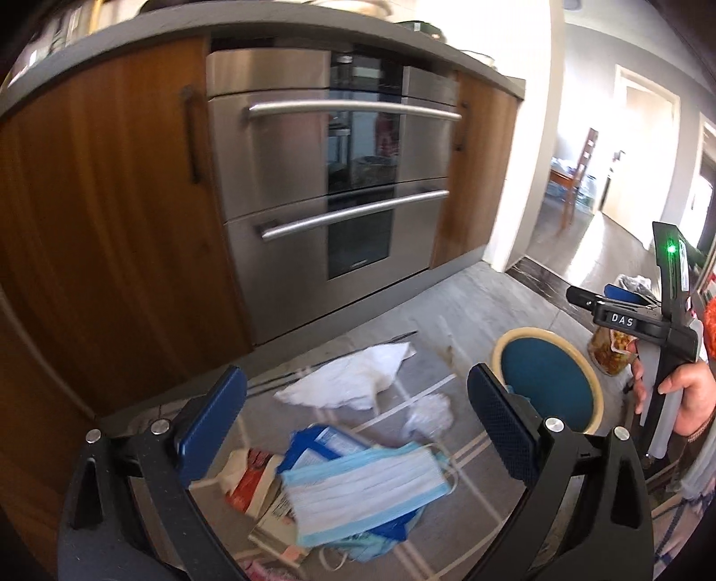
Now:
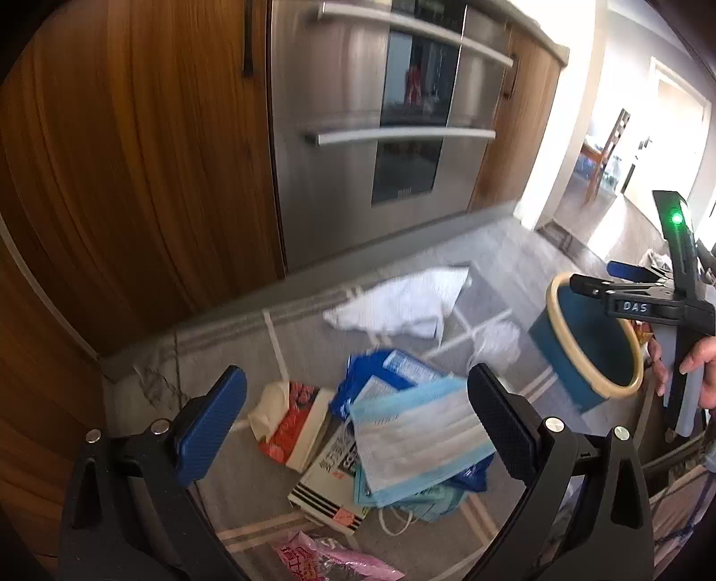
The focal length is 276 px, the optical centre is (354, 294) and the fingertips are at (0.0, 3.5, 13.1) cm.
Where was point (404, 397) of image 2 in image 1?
[330, 466]
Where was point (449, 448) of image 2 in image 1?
[369, 506]
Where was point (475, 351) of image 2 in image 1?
[408, 420]
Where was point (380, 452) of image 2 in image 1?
[308, 507]
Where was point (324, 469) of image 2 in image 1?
[274, 517]
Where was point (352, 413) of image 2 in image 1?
[286, 478]
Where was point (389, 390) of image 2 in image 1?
[319, 460]
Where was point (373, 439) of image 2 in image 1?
[303, 497]
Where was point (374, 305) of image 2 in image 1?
[319, 383]
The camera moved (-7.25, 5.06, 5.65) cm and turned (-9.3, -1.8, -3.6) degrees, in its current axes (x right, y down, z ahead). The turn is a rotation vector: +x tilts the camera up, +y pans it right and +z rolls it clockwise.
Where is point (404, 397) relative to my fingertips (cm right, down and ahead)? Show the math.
Same point in image 1: (330, 466)
Lens distortion: too large to triangulate
Depth by eye ≈ 22.9 cm
Right of the camera ≈ 4.4 cm
Down from the camera ≈ 9.2 cm
Offset = (right, down, depth) − fingertips = (4.4, 9.2, 22.9) − (0.0, 3.5, 13.1) = (4.4, 5.7, 9.8) cm
Is that point where the fingertips would close? no
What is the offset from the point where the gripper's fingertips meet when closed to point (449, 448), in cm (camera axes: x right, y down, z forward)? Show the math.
Same point in image 1: (369, 506)
Lens distortion: too large to triangulate
Depth by eye ≈ 20.3 cm
Right of the camera ≈ 8.2 cm
Down from the camera ≈ 13.5 cm
Offset = (right, down, depth) − fingertips = (8.2, 13.5, 20.3) − (0.0, 3.5, 13.1) = (8.2, 10.0, 7.2) cm
Is that point where the fingertips would close? no
